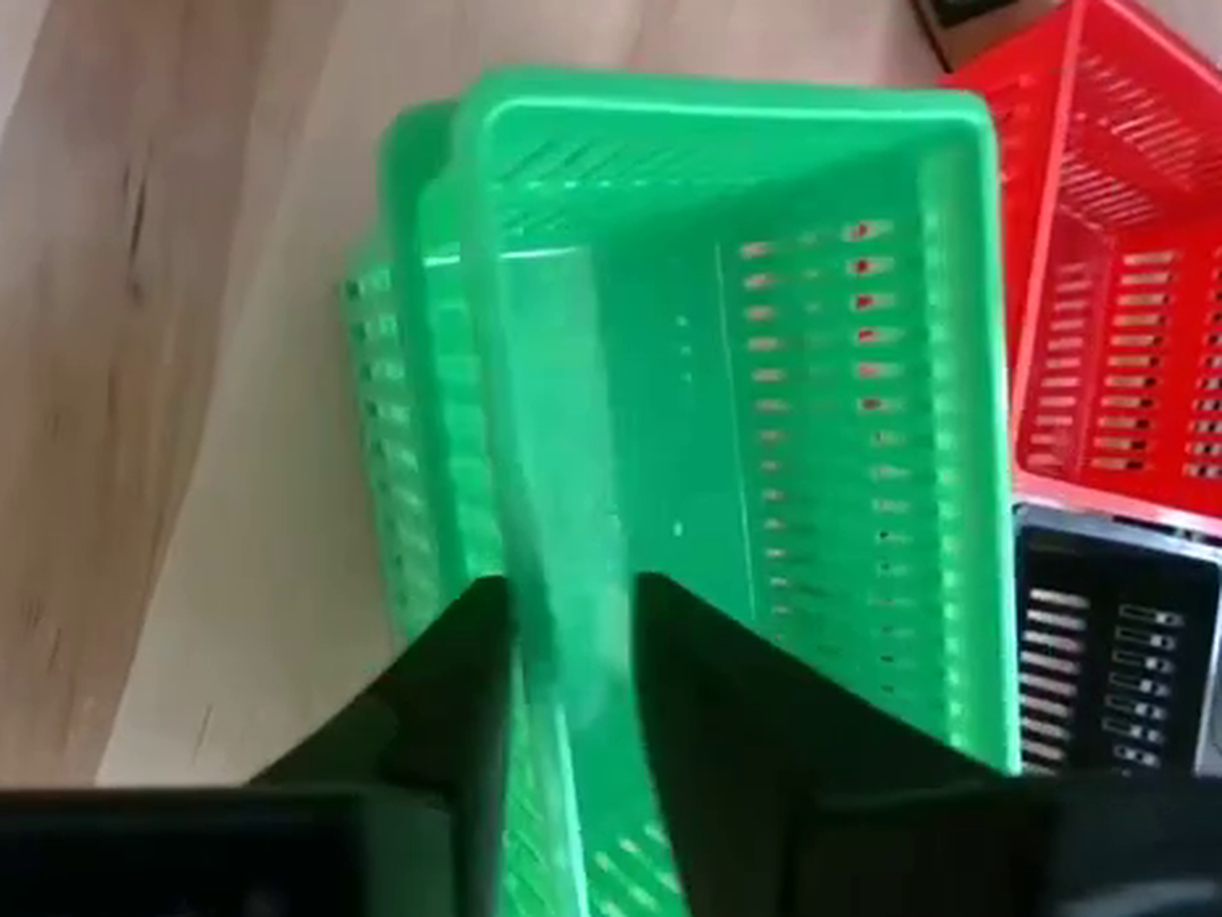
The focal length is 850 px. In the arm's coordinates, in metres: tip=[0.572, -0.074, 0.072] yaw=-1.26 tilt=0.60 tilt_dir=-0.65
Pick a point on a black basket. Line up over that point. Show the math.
Black basket: at (1120, 584)
Going straight down, the gripper lands at: (414, 557)
Gap right in the picture ≈ 0.235 m
Gap up in the picture ≈ -0.023 m
Picture right, in the arm's axes = (cos(yaw), sin(yaw)) = (cos(-1.26), sin(-1.26)) = (0.306, -0.952)
Picture up, in the arm's axes = (-sin(yaw), cos(yaw)) = (0.952, 0.306)
Move = gap right × picture right + gap up × picture up = 0.235 × (0.306, -0.952) + (-0.023) × (0.952, 0.306) = (0.050, -0.231) m
Target = tip + move = (0.572, -0.074) + (0.050, -0.231) = (0.622, -0.305) m
Length of the move = √(0.050² + (-0.231)²) = 0.236 m
Already lined up (within 0.02 m)? 0.236 ≥ 0.02, so no
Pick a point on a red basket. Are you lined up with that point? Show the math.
Red basket: at (1160, 182)
Going straight down, the gripper lands at: (414, 557)
Gap right in the picture ≈ 0.236 m
Gap up in the picture ≈ 0.100 m
Picture right, in the arm's axes = (cos(yaw), sin(yaw)) = (cos(-1.26), sin(-1.26)) = (0.306, -0.952)
Picture up, in the arm's axes = (-sin(yaw), cos(yaw)) = (0.952, 0.306)
Move = gap right × picture right + gap up × picture up = 0.236 × (0.306, -0.952) + 0.100 × (0.952, 0.306) = (0.167, -0.194) m
Target = tip + move = (0.572, -0.074) + (0.167, -0.194) = (0.739, -0.268) m
Length of the move = √(0.167² + (-0.194)²) = 0.256 m
Lined up (within 0.02 m)? 0.256 ≥ 0.02, so no
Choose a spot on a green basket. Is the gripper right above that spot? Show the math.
Green basket: at (676, 282)
Going straight down, the gripper lands at: (414, 557)
Gap right in the picture ≈ 0.056 m
Gap up in the picture ≈ 0.053 m
Picture right, in the arm's axes = (cos(yaw), sin(yaw)) = (cos(-1.26), sin(-1.26)) = (0.306, -0.952)
Picture up, in the arm's axes = (-sin(yaw), cos(yaw)) = (0.952, 0.306)
Move = gap right × picture right + gap up × picture up = 0.056 × (0.306, -0.952) + 0.053 × (0.952, 0.306) = (0.068, -0.037) m
Target = tip + move = (0.572, -0.074) + (0.068, -0.037) = (0.640, -0.111) m
Length of the move = √(0.068² + (-0.037)²) = 0.077 m
Lined up (within 0.02 m)? 0.077 ≥ 0.02, so no
